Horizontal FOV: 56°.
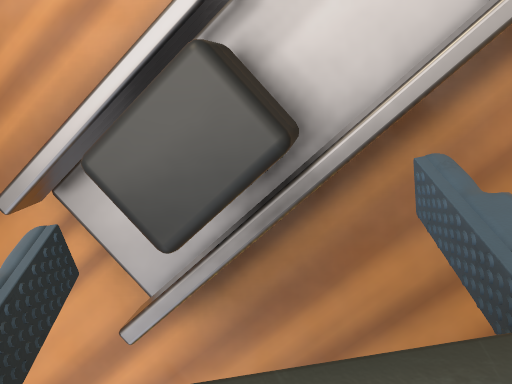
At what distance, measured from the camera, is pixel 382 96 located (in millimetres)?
165

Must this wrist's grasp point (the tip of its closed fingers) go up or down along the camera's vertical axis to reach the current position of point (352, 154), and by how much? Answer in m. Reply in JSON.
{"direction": "up", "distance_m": 0.021}

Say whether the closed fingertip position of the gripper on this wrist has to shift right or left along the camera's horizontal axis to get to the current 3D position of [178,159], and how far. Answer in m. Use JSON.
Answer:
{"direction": "left", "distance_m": 0.019}

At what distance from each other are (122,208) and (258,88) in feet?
0.196

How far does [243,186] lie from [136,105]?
4.2 cm

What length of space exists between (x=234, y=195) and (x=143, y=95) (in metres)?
0.042

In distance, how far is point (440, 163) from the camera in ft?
0.445

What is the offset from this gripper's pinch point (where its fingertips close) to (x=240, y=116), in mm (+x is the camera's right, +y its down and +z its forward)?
(1, -31, -8)

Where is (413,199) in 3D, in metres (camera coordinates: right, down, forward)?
(0.065, 0.003, 0.200)

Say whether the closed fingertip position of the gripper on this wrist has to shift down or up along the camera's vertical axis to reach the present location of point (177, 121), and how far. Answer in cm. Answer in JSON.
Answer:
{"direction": "up", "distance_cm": 3.0}

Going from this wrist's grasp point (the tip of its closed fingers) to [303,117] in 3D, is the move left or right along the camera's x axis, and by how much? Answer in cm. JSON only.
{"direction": "right", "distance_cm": 2.4}

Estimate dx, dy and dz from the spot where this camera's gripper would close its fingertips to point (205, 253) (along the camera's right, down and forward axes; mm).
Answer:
(-13, 15, 29)

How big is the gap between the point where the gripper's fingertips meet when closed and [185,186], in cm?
1.9

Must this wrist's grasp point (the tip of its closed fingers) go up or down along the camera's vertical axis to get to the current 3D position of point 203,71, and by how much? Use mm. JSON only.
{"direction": "up", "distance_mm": 44}

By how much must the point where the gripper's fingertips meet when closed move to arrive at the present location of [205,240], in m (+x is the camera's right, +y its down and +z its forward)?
(-0.016, 0.013, 0.056)

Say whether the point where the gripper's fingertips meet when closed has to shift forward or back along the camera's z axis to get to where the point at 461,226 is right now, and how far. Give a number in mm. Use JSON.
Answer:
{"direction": "back", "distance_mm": 39}

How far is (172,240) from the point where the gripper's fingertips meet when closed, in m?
0.024

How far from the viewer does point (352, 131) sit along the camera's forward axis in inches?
6.12

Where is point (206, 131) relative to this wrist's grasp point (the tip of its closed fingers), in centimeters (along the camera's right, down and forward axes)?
(-0.9, -2.7, -0.5)

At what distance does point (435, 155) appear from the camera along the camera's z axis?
14.1 cm
